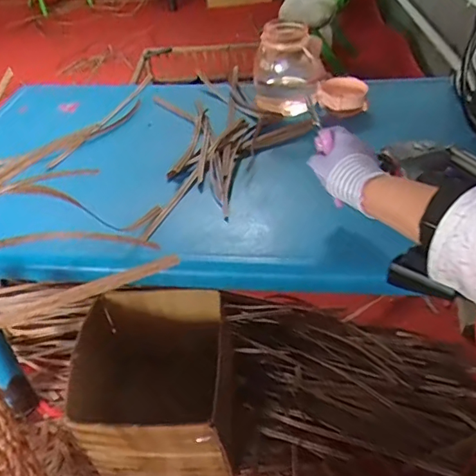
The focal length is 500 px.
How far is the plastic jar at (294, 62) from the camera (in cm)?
84.2
